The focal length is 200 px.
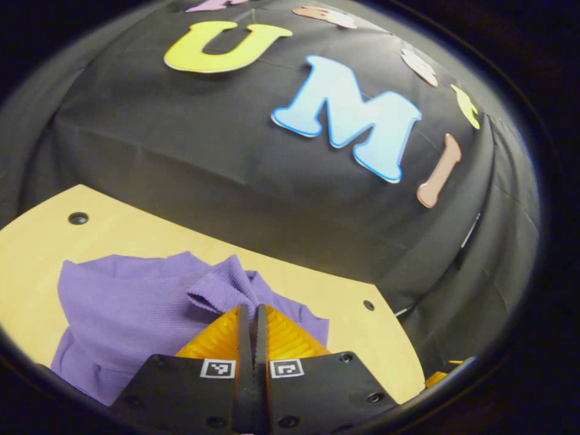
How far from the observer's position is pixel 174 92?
1.120 feet

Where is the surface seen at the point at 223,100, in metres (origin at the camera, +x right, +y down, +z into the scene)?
(-0.146, -0.333, 0.377)

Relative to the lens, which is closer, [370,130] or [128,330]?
[128,330]

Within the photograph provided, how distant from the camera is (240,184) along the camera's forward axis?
0.45 metres

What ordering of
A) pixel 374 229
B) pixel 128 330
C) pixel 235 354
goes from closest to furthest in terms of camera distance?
pixel 235 354 < pixel 128 330 < pixel 374 229

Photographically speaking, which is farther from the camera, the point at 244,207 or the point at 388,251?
the point at 388,251

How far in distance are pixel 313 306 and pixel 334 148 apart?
436 millimetres

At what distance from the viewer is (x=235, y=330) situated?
3.57 inches

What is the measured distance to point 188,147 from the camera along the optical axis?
398 mm

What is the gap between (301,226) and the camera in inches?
20.31

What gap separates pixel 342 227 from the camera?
0.54 meters

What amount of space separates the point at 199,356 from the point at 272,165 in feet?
1.44

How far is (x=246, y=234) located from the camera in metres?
0.50

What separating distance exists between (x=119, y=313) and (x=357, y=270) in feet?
2.18

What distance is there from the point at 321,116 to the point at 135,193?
554 mm

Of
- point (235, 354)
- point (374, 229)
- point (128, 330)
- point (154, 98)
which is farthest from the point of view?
point (374, 229)

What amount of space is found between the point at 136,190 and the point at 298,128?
0.47 m

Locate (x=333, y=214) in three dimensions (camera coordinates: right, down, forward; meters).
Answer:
(0.119, -0.008, 0.512)

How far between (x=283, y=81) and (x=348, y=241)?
0.54 m

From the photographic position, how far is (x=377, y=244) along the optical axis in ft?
1.93

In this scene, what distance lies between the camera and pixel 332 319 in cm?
40.3

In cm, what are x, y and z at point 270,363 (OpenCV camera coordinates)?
(-0.4, 7.2, 6.1)

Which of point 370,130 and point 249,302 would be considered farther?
point 370,130
